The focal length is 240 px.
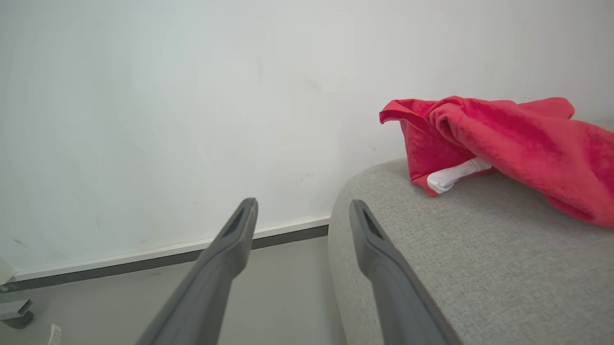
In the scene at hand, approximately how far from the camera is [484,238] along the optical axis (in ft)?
0.630

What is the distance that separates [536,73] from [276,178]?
2.251 feet

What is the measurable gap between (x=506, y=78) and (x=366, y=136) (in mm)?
357

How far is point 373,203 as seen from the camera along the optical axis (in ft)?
0.942

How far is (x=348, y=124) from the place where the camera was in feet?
1.826

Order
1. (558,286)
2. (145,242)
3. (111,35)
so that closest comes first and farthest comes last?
(558,286) → (111,35) → (145,242)

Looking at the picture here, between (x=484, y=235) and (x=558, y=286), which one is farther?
(x=484, y=235)

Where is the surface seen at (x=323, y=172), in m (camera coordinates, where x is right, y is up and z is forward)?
(0.043, 0.049, 0.616)

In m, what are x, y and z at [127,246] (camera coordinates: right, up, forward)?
(-0.527, -0.165, 0.672)

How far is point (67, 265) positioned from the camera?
2.239 ft

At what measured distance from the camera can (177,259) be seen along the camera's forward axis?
709mm

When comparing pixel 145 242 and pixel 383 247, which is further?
pixel 145 242

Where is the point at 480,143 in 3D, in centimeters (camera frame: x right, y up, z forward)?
(14.7, 4.0, 19.4)

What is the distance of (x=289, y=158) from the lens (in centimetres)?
58.5

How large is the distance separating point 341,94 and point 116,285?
2.755 ft

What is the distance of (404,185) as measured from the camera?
0.287m

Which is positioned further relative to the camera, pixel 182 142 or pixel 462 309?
pixel 182 142

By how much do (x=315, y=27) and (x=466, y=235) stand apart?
17.81 inches

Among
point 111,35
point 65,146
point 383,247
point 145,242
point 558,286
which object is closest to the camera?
point 383,247

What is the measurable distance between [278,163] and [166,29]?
344 millimetres

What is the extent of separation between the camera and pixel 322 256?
2.173 ft

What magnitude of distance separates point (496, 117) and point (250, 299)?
0.594 metres

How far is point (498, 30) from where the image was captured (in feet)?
1.564
